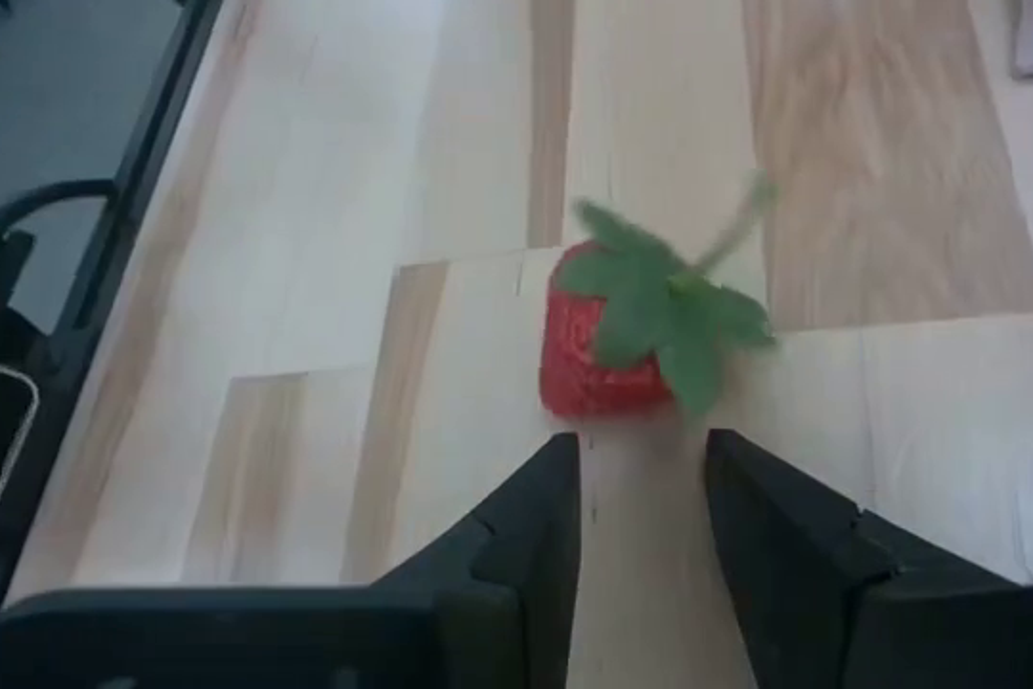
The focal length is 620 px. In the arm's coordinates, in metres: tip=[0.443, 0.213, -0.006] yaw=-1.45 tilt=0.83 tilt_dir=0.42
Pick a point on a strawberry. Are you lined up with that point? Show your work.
Strawberry: pixel (613, 345)
Going straight down, the gripper lands at: (655, 463)
Gap right in the image ≈ -0.003 m
Gap up in the image ≈ 0.016 m
Image right, in the arm's axes = (cos(yaw), sin(yaw)) = (cos(-1.45), sin(-1.45)) = (0.121, -0.993)
Image up, in the arm's axes = (-sin(yaw), cos(yaw)) = (0.993, 0.121)
Move = gap right · image right + gap up · image up = -0.003 · (0.121, -0.993) + 0.016 · (0.993, 0.121) = (0.016, 0.005) m
New position = tip + move = (0.443, 0.213) + (0.016, 0.005) = (0.459, 0.218) m
Length of the move = √(0.016² + 0.005²) = 0.017 m
Lined up (within 0.02 m)? 0.017 < 0.02, so yes
